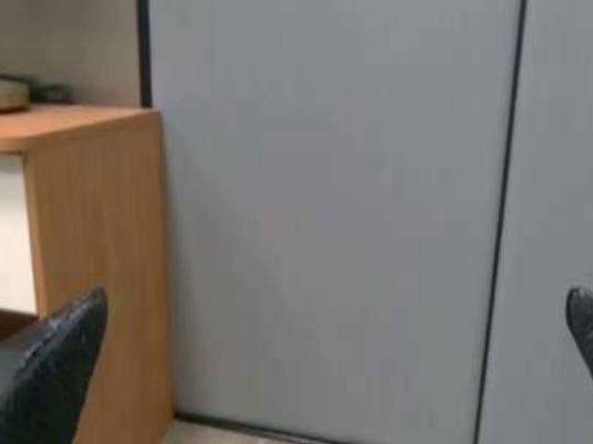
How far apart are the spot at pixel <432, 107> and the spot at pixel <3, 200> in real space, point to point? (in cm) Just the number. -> 58.7
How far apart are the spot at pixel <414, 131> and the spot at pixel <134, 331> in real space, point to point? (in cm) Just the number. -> 49.3
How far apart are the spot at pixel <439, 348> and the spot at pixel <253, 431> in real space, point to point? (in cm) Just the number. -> 36.5
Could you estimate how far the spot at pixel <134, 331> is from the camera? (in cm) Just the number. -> 82.0
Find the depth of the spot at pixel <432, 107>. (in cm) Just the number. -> 80.6
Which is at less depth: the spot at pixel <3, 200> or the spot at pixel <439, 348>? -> spot at pixel <3, 200>
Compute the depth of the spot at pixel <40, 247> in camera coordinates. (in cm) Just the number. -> 61.0
